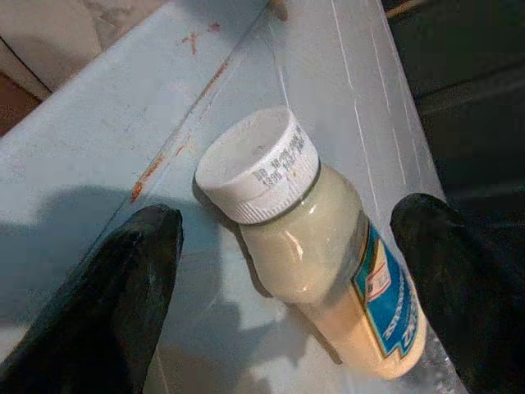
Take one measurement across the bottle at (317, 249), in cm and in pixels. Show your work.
Actual span ≈ 4.8 cm
Endpoints: (263, 285), (367, 217)
Apparent span = √((367 - 263)² + (285 - 217)²) = 124 px
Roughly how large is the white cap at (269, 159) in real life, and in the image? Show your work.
Actual span ≈ 3.7 cm
Endpoints: (216, 204), (303, 131)
Apparent span = √((303 - 216)² + (204 - 131)²) = 114 px
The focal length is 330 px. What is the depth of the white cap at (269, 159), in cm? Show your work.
Depth = focal length × actual span / apparent span = 330 × 3.7 / 114 = 10.7 cm
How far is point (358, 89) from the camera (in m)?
0.284
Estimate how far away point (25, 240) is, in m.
0.075
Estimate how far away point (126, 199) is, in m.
0.097
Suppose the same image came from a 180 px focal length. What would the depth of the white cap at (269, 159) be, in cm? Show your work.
Depth = focal length × actual span / apparent span = 180 × 3.7 / 114 = 5.8 cm
